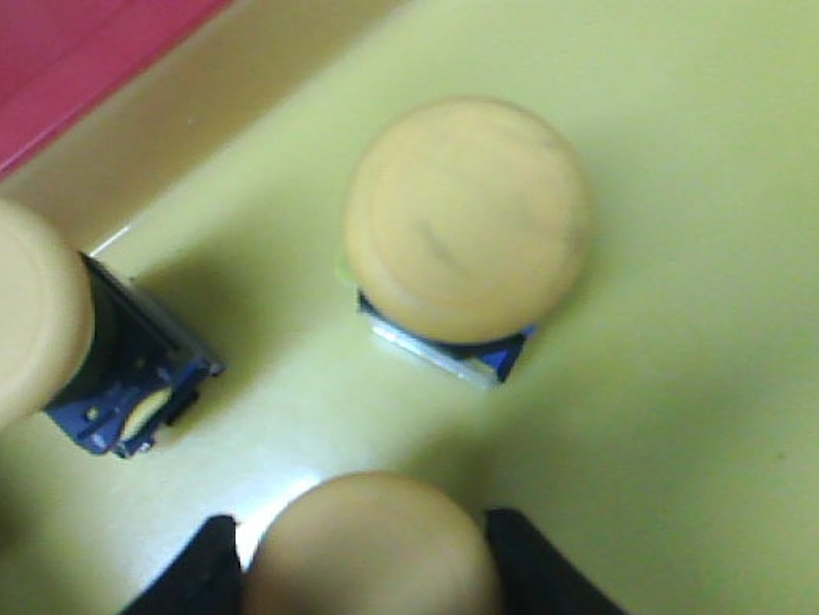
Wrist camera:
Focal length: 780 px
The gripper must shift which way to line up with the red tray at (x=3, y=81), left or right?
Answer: Left
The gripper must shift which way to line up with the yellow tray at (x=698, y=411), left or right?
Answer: Right
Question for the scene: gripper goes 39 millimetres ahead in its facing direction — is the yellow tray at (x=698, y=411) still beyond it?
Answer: Yes
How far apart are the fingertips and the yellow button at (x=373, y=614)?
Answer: 19 millimetres
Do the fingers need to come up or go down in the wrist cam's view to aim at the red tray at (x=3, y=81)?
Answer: Up
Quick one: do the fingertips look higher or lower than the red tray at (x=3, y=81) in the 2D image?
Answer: Lower
